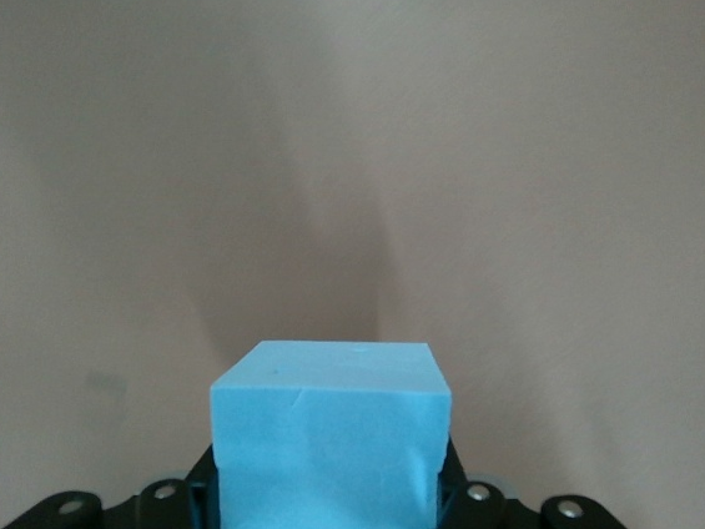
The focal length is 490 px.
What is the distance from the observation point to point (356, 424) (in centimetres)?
11.7

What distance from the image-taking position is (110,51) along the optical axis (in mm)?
224

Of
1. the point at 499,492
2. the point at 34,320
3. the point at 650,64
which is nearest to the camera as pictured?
the point at 499,492

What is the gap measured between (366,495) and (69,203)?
19.6 centimetres

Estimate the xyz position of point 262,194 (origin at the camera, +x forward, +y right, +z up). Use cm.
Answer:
(22.6, -4.1, 3.2)

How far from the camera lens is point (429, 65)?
21.9 cm

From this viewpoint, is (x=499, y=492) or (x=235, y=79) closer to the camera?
(x=499, y=492)

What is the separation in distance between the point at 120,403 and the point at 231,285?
82 millimetres

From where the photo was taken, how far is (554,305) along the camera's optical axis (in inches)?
8.85

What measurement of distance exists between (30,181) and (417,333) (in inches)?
7.68

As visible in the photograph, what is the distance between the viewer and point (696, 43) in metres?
0.213

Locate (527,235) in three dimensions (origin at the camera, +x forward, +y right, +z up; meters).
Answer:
(0.223, 0.081, 0.014)

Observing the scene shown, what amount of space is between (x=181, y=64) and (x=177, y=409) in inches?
6.41

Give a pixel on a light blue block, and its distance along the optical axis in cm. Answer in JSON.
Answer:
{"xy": [327, 451], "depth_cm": 11.8}

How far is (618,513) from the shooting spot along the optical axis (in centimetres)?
23.2

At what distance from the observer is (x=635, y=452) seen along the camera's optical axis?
0.751 feet

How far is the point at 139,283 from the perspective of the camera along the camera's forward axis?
0.232 metres

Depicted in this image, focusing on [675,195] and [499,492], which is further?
[675,195]
